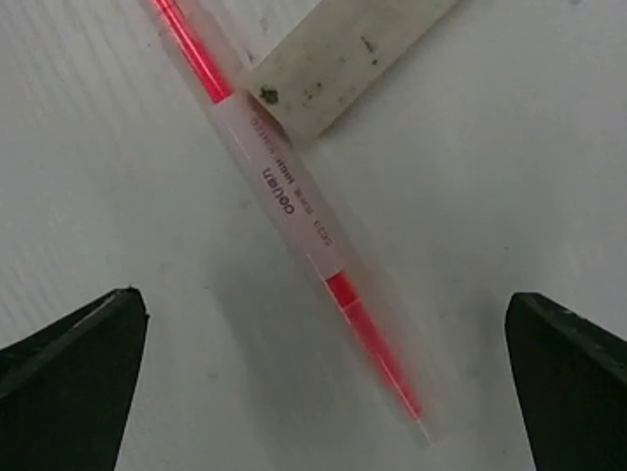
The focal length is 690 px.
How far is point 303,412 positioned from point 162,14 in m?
0.11

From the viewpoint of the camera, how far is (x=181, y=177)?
0.553 ft

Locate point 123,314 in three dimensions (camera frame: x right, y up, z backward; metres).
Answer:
(-0.038, -0.016, -0.140)

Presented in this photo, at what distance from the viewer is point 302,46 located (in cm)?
14.6

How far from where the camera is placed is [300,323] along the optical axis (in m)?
0.18

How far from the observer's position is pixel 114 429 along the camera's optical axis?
0.442 ft

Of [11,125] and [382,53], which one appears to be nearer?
[382,53]

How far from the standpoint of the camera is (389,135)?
0.16 m

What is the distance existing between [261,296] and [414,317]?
0.127ft

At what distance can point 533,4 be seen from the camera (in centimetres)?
14.8

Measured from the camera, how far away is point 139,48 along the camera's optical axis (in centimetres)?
16.0

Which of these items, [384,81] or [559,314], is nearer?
[559,314]

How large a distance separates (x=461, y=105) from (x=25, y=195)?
11.0 centimetres

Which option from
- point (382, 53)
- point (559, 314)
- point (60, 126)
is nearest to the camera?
point (559, 314)

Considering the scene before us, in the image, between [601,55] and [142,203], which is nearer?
[601,55]

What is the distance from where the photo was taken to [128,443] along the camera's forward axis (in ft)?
0.64

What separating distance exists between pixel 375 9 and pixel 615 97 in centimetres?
5.8

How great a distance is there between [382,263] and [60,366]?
0.09 metres

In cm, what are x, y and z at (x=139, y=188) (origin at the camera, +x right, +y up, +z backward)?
(-4.3, 1.2, -17.1)

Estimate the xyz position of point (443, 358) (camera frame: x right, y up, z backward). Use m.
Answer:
(0.033, -0.031, -0.177)

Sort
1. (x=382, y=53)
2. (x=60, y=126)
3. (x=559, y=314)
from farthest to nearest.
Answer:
(x=60, y=126) → (x=382, y=53) → (x=559, y=314)

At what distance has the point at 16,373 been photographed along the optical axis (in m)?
0.10
